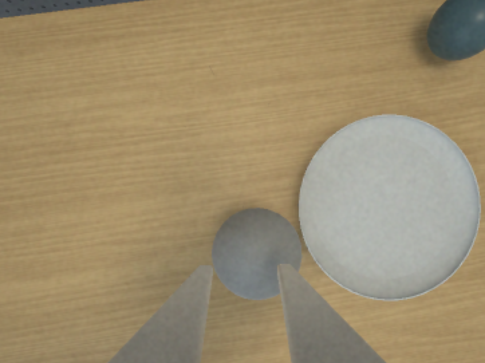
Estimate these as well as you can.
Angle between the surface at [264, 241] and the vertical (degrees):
66
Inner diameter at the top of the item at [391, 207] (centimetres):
13.3
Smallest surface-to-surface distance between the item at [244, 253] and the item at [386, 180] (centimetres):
1.1
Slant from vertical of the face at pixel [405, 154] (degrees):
90
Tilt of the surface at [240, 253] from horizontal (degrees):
25
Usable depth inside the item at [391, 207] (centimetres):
0.8
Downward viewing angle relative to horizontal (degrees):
86
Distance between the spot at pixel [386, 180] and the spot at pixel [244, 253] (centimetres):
12.8
